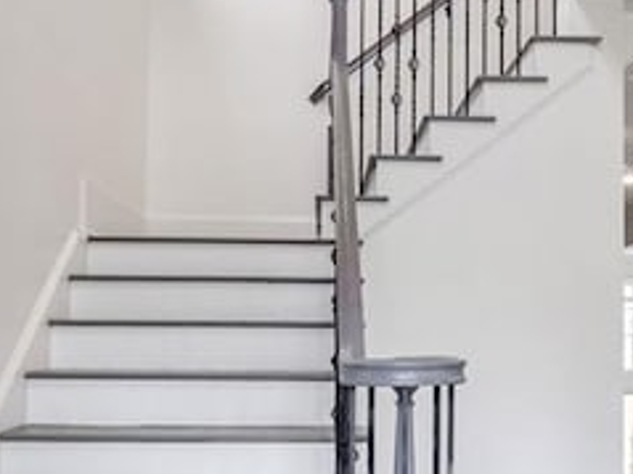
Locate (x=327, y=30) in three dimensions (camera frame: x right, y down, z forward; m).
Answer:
(0.08, -1.25, 5.29)

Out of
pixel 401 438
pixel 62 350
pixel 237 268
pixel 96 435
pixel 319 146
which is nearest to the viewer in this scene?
pixel 401 438

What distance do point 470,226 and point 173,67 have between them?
8.26 ft

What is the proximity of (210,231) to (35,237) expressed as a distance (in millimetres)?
2023

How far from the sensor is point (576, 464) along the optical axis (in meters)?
3.37

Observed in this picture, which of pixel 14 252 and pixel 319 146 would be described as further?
pixel 319 146

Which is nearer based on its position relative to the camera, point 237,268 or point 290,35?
point 237,268

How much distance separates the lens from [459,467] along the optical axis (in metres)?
3.37

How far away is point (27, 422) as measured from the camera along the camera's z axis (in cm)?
285

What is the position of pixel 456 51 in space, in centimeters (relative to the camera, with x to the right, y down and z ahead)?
(87, -111, 516)

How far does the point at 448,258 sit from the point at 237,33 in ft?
8.04

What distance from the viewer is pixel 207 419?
9.38ft

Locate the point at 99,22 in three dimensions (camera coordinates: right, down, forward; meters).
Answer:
(-1.01, -0.99, 4.13)

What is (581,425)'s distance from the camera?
3.38m

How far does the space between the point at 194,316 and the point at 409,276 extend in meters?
0.91

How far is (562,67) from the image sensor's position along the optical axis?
3526 millimetres

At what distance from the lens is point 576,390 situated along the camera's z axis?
3406 millimetres

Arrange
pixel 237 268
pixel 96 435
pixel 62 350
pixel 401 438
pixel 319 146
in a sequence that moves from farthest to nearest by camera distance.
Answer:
pixel 319 146 > pixel 237 268 > pixel 62 350 > pixel 96 435 > pixel 401 438

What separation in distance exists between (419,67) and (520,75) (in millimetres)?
1709

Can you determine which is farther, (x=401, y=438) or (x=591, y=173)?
(x=591, y=173)

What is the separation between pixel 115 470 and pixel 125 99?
2.57 meters

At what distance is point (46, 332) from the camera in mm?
3119

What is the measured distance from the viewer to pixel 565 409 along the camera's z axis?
3401 millimetres
